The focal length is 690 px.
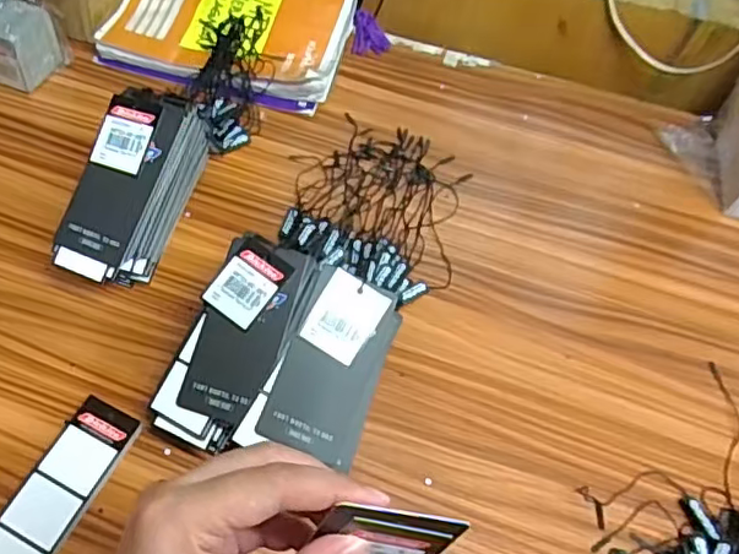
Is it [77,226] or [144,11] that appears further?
[144,11]

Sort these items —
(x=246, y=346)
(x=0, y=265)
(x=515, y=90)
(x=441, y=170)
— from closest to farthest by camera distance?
(x=246, y=346)
(x=0, y=265)
(x=441, y=170)
(x=515, y=90)

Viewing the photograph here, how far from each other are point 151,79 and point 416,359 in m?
0.33

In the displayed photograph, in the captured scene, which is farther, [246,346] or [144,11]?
[144,11]

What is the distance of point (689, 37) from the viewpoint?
2.026ft

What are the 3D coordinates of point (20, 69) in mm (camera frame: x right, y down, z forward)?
(-281, -167, 514)

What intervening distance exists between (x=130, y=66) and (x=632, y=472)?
485 millimetres

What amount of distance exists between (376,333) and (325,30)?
32.2 centimetres

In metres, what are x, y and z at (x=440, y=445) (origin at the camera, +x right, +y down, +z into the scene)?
(0.040, 0.102, 0.432)

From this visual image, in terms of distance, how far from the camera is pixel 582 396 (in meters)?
0.47

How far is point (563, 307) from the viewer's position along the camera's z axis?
0.51 metres

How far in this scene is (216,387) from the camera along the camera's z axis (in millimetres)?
394

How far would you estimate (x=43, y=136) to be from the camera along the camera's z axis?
0.53m

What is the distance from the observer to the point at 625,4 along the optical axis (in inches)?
23.78

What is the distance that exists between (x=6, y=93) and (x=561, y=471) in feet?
1.67

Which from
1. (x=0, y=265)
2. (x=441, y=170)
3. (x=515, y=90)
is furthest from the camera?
(x=515, y=90)

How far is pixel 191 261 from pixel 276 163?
113 mm

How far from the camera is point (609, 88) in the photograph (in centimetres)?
66.4

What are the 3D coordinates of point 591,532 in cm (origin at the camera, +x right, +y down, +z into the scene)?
(12.3, 14.6, 41.9)

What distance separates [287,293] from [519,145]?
278 mm

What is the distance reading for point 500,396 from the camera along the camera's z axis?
18.07 inches

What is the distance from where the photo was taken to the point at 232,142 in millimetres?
538
